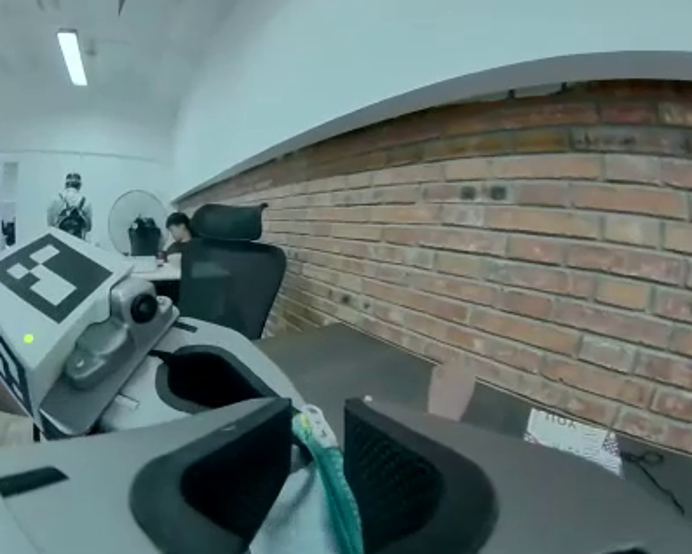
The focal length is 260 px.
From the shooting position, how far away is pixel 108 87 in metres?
2.14

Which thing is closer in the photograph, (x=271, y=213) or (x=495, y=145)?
(x=495, y=145)

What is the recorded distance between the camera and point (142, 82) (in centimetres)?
231.4

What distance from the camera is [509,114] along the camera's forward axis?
49.7cm

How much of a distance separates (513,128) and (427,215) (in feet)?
0.98

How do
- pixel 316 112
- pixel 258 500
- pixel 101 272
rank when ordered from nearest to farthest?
pixel 258 500 < pixel 101 272 < pixel 316 112

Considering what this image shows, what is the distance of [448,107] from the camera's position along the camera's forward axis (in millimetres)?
600

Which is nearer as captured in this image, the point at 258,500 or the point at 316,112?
the point at 258,500

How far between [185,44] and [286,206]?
2771mm

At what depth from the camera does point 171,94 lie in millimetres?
2646

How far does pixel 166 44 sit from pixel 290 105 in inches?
108.71

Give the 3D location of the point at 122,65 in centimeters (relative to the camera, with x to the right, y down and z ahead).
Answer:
(-264.6, -257.2, 196.4)

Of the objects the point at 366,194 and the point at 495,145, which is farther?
the point at 366,194

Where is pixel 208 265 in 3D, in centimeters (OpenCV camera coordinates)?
(-54.0, -4.2, 94.9)

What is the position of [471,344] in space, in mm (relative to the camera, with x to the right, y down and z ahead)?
(308, 165, 611)

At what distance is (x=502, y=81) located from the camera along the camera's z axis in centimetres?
42.8

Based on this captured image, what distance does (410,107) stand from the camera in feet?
2.00

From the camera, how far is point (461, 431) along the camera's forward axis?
7.8 centimetres

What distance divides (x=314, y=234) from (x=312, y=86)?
0.56 m

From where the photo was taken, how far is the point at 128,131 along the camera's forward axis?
2.60 metres

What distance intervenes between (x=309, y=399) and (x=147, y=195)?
367.7 centimetres

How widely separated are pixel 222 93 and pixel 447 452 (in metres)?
2.21

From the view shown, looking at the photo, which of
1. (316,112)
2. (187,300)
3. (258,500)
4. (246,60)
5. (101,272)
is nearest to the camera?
(258,500)
